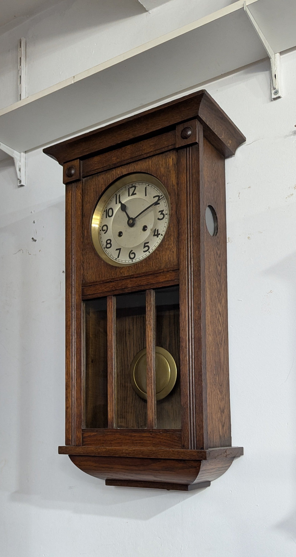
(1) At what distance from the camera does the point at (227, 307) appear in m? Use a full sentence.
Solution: Measured from the camera, the point at (227, 307) is 1.69 m away.
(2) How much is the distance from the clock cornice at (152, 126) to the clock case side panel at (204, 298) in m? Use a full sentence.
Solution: Between the clock cornice at (152, 126) and the clock case side panel at (204, 298), the distance is 0.36 m.
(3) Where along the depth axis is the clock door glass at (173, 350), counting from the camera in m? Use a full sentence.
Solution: The image puts the clock door glass at (173, 350) at a depth of 1.57 m.
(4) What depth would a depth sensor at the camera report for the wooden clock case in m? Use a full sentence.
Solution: The range from the camera to the wooden clock case is 1.60 m.
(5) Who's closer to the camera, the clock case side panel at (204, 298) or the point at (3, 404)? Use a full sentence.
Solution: The clock case side panel at (204, 298) and the point at (3, 404) differ in depth, and the closer of them is the clock case side panel at (204, 298).
